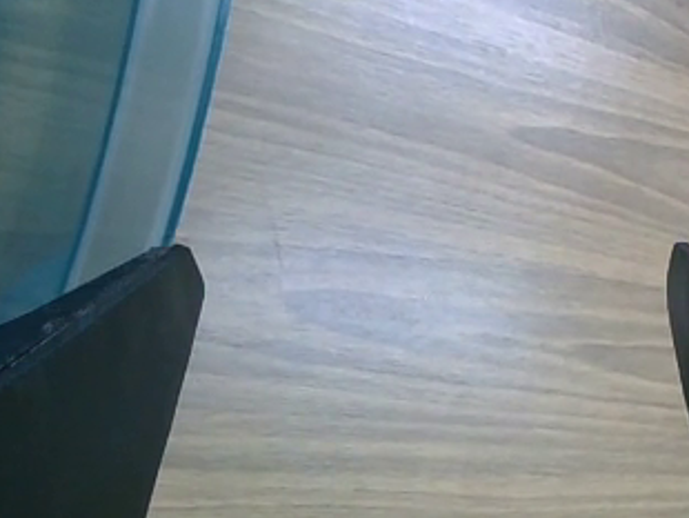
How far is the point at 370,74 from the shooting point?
0.259 meters

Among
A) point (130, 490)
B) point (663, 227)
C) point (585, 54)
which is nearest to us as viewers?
point (130, 490)

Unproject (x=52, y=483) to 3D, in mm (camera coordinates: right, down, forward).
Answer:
(-33, 25, 108)

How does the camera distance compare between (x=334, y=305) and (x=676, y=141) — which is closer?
(x=334, y=305)

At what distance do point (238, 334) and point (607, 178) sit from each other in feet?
0.450

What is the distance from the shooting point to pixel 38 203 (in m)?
0.237

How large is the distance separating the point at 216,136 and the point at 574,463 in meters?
0.185

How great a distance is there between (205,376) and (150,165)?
11.0 cm

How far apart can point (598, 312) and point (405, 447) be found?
3.36 inches

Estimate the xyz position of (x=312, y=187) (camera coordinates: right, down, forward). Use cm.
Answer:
(-0.9, -2.1, 26.3)

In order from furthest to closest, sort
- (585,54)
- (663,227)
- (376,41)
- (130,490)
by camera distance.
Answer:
(663,227), (585,54), (376,41), (130,490)

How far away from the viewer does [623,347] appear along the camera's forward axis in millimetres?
323

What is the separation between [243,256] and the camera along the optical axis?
0.261 metres

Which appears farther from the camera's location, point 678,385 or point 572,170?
point 678,385

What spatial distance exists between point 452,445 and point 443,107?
0.118m

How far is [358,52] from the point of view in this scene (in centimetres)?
25.6

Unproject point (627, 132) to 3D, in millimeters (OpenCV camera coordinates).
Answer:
(101, -45, 297)

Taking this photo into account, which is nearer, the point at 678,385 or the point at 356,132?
the point at 356,132

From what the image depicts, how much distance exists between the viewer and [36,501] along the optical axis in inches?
4.12

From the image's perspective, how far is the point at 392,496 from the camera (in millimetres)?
304

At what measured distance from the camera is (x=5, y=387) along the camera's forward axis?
0.097 meters

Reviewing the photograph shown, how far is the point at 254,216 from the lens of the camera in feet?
0.851

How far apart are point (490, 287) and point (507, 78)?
71 mm
